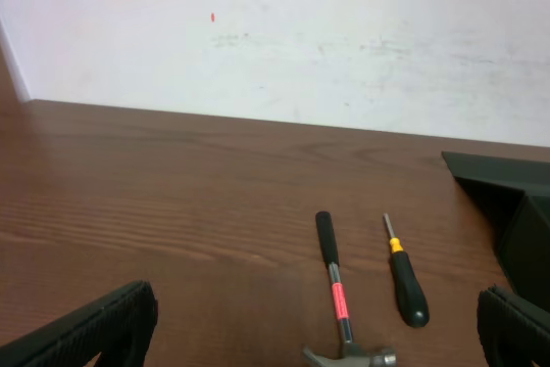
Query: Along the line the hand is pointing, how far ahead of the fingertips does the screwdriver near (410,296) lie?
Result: 14.0 cm
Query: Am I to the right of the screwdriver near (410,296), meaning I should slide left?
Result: No
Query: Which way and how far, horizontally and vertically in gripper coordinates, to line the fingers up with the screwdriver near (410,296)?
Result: Right 7.9 cm, down 13.7 cm
